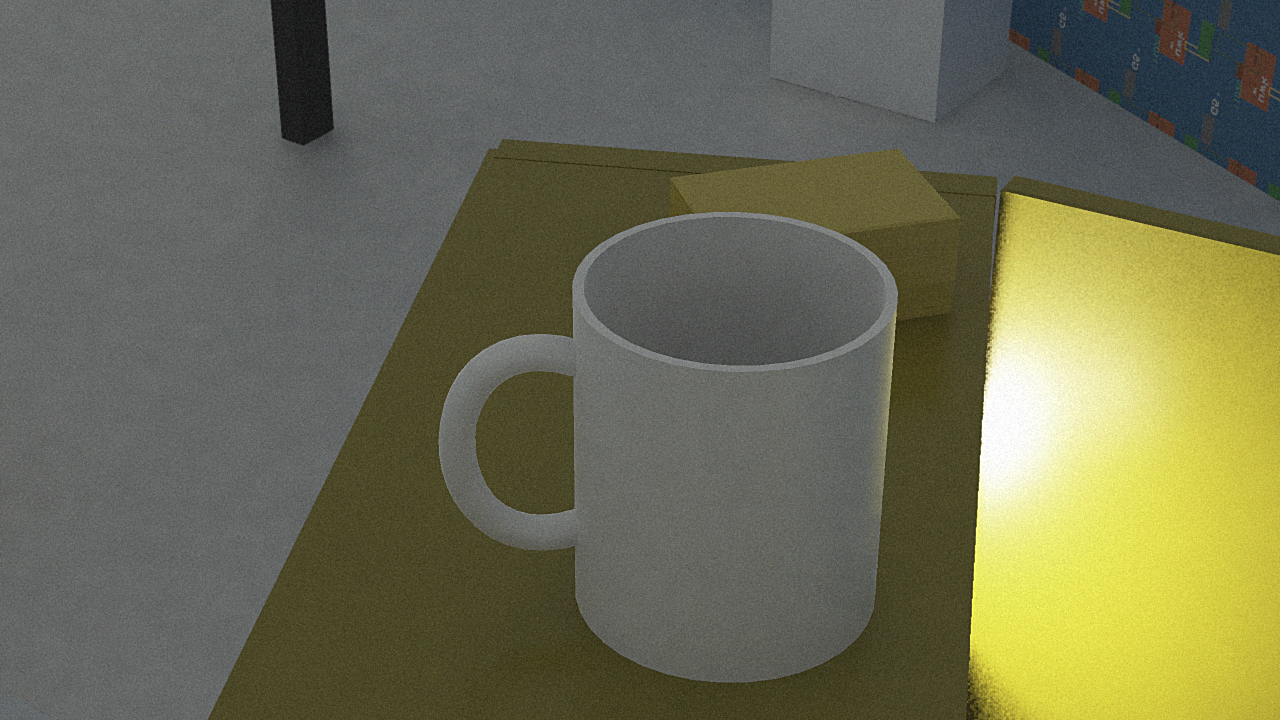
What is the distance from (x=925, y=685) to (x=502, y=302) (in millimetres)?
241

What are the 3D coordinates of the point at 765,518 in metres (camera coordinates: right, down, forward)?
(0.032, 0.041, 0.588)

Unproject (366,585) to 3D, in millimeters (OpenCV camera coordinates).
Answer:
(-78, 64, 651)

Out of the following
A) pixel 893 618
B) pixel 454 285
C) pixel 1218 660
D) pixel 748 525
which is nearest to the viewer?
pixel 748 525

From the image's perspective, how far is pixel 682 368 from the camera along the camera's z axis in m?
0.57

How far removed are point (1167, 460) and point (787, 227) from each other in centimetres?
31.4

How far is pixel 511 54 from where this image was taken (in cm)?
421.9

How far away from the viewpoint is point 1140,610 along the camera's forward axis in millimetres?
928

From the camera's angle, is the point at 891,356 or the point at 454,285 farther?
the point at 454,285

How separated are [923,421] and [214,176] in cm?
317.2

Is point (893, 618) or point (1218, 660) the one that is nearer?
point (893, 618)

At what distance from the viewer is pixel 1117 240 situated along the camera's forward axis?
0.85 m

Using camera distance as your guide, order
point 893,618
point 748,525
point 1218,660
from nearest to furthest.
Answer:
point 748,525 < point 893,618 < point 1218,660

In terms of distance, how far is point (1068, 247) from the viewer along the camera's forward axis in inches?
34.12

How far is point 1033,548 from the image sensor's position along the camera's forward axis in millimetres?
939

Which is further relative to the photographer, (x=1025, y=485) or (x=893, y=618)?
(x=1025, y=485)

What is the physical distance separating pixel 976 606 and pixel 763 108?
310.7 centimetres

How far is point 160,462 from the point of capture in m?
3.05

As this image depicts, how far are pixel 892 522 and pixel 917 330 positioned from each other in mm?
115

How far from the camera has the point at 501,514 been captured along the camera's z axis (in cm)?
62.6

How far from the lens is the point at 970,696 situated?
0.99 meters

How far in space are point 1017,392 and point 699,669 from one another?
0.33 meters

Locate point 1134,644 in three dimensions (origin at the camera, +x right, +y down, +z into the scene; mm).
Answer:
(203, 117, 937)
